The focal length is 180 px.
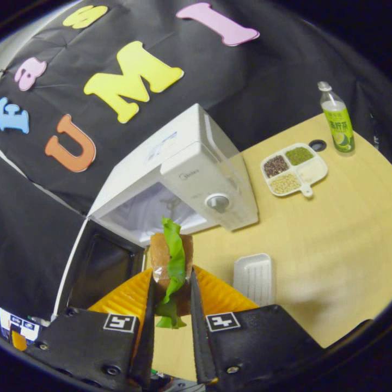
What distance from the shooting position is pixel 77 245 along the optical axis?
1.044 feet

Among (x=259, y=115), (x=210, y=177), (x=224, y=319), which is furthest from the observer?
(x=259, y=115)

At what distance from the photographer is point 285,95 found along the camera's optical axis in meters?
0.48

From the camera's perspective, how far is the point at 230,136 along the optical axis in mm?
628

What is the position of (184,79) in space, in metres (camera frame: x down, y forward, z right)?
(-0.460, 0.483, -0.019)

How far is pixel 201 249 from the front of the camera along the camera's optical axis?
439 mm

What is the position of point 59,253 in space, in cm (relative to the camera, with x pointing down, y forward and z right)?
(39.0, 74.4, -78.8)

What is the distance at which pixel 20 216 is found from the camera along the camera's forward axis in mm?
594

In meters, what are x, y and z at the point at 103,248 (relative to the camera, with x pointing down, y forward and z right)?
(0.154, 0.380, -0.232)

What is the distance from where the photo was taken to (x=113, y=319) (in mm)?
57

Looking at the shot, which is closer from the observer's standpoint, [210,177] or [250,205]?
[210,177]

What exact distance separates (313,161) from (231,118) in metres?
0.34

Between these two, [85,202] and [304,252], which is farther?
[85,202]

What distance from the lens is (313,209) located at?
1.049 feet

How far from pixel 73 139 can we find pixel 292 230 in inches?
36.11

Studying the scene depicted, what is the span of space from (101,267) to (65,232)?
0.60 m

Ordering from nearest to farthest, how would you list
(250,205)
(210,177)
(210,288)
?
(210,288) → (210,177) → (250,205)

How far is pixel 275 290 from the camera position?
260 mm

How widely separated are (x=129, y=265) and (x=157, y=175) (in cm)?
31.1

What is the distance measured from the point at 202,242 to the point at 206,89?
566 millimetres

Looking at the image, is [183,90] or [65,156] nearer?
[183,90]

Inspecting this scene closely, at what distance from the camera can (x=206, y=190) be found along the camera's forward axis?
29.0 centimetres

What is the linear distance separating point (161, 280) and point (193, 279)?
24mm
